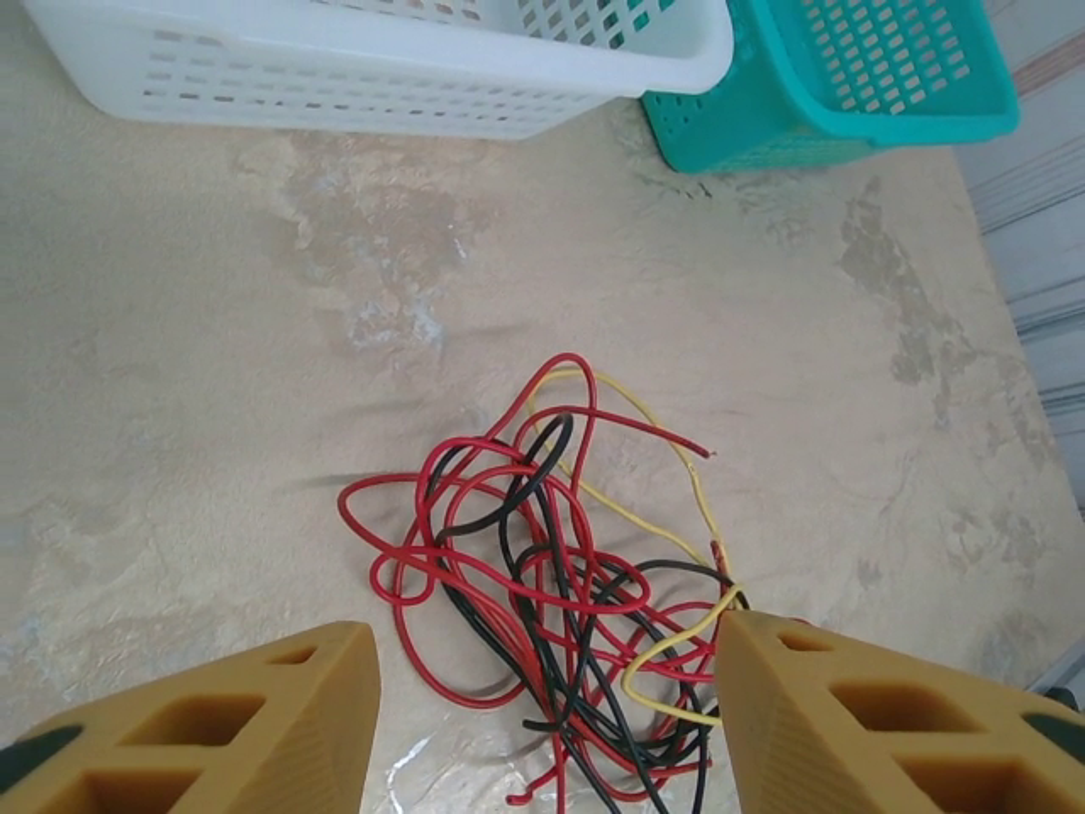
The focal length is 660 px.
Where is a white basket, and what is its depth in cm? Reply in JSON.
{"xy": [480, 68], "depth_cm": 20.0}
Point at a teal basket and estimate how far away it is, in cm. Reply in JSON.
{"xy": [834, 80], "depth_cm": 48.6}
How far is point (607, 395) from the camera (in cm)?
32.9
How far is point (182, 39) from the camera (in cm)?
17.9
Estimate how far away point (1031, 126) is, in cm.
61.9
